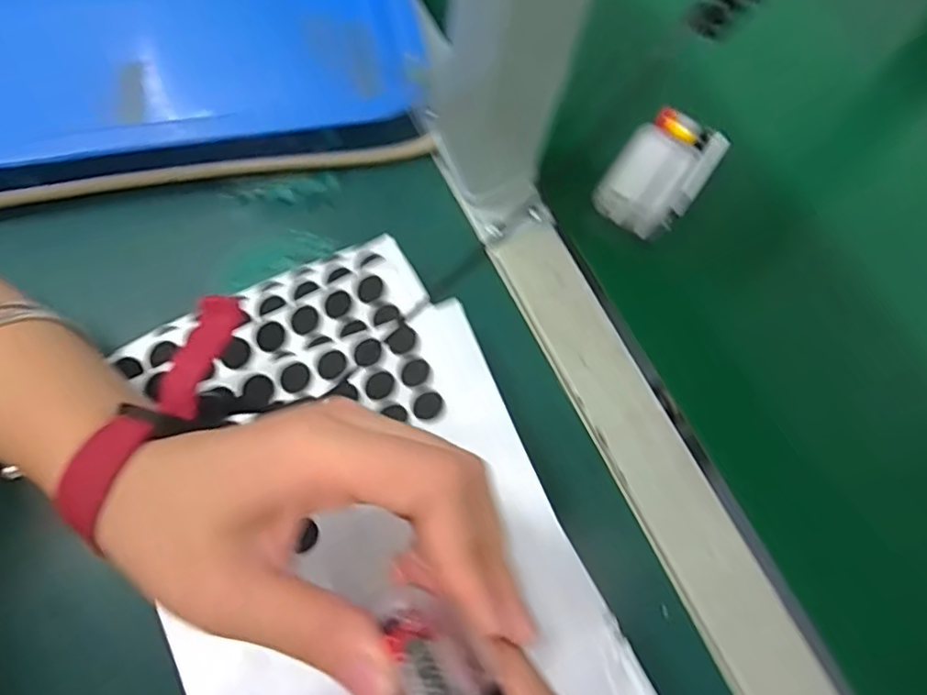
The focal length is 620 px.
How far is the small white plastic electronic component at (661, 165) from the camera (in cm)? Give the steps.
Edges: (696, 120), (621, 228)
Actual size: about 7.4 cm
Size in the image = sqrt((696 - 621)^2 + (228 - 120)^2) = 131 px
Depth = focal length * actual size / size in the image = 620 * 7.4 / 131 = 35.0 cm
